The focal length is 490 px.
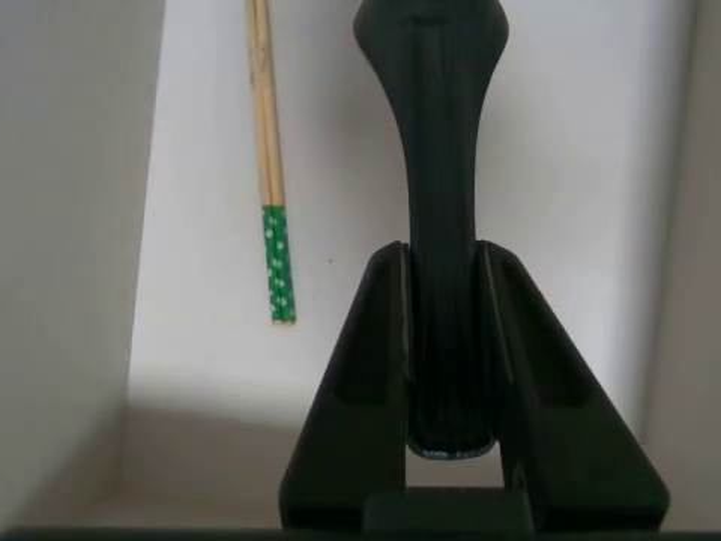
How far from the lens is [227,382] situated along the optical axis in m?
0.334

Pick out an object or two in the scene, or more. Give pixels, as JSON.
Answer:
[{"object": "utensil", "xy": [437, 136]}]

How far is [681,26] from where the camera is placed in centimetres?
25.8

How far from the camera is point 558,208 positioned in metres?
0.290

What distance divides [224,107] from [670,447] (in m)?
0.329

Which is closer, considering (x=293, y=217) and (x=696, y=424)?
(x=696, y=424)

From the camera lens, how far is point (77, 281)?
280 mm

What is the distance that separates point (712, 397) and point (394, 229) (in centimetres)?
19.4

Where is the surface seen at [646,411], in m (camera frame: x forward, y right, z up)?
(0.278, 0.171, -0.084)

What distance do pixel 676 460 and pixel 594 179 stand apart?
0.161m

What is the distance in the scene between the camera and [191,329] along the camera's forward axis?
335 millimetres

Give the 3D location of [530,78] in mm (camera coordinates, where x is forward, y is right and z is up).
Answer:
(284, 102, 114)

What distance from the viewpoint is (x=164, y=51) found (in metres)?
0.324

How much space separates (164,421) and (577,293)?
281 mm

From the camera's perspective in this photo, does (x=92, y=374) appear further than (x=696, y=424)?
Yes

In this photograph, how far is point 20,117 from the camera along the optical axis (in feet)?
0.757

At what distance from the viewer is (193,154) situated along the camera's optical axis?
0.327 metres

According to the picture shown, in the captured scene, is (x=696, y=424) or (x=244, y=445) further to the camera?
(x=244, y=445)
